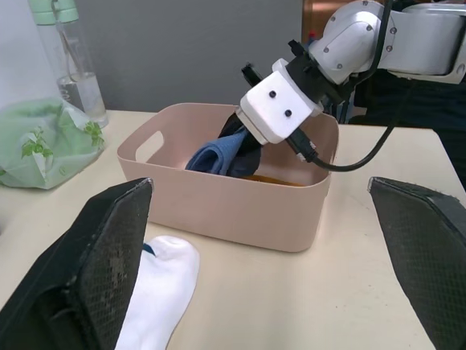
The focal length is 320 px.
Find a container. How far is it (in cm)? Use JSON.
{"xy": [53, 10], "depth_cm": 51.3}
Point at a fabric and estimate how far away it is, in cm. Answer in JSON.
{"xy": [164, 289], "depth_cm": 30.1}
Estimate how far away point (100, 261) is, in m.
0.063
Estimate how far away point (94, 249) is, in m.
0.062
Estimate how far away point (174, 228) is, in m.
0.374
